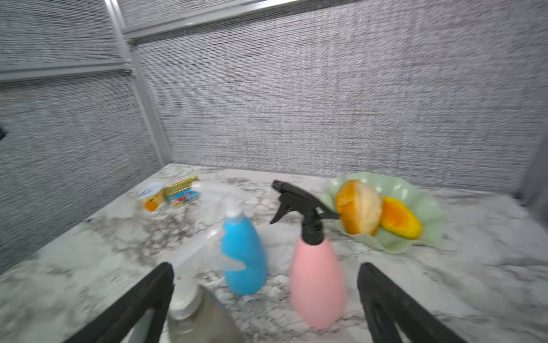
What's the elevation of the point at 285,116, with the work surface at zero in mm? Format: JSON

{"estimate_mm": 178}

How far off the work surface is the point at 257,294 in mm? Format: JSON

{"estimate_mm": 0}

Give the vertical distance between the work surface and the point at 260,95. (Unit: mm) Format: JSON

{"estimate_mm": 244}

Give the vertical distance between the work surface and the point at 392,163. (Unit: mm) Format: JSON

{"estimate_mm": 45}

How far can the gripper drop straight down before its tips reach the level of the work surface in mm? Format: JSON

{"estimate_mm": 251}

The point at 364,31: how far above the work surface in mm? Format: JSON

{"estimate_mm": 364}

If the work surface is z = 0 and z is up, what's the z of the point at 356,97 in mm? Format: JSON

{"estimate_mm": 224}

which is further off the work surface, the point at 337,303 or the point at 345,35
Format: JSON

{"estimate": "point at 345,35"}

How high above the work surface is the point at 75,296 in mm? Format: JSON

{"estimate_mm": 0}

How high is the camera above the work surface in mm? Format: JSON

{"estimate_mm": 340}

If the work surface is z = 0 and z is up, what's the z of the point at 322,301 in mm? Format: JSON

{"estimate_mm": 53}

